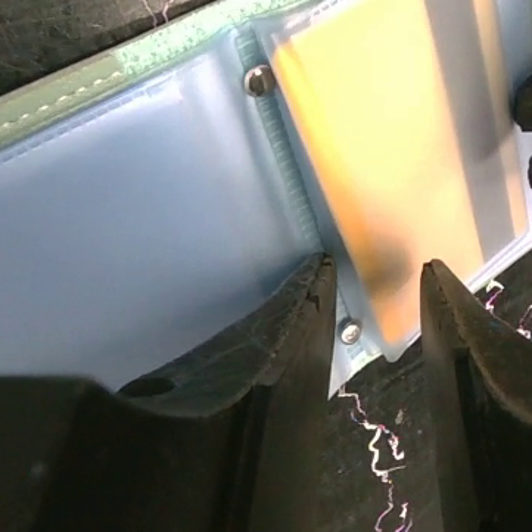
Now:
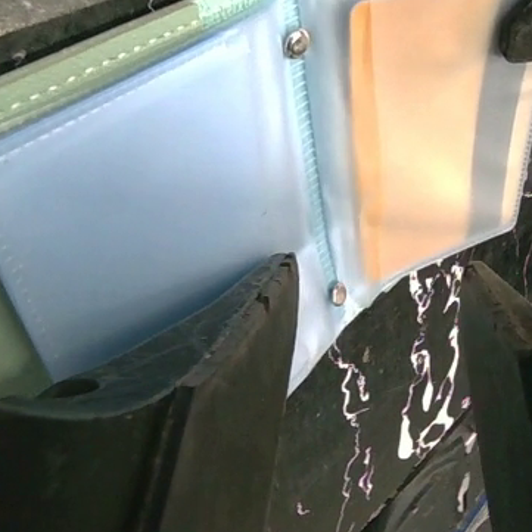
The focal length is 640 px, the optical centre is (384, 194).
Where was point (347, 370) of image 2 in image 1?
[375, 431]
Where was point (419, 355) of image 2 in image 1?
hidden
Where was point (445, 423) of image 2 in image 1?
hidden
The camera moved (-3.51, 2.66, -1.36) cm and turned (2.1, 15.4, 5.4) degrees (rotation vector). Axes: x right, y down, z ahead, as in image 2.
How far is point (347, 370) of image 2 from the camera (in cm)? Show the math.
Match in image 1: (375, 431)
Lens distortion: small
Corrected for the turn = (375, 431) rotated by (-2.1, -15.4, -5.4) degrees = (222, 476)
Parallax in x = 222 - 347 = -125 px
Pixels from centre = 222 - 384 = -162 px
Depth = (focal length * move right - pixels from centre * move ahead) / parallax = (640 * (-3.51) - (-162) * (-1.36)) / (-125) = (-2246.4 - 220.32) / (-125) = -2466.72 / (-125) = 19.7 cm
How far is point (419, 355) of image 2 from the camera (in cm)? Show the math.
Match in image 1: hidden, so can't triangulate
Depth by eye: about 23.3 cm
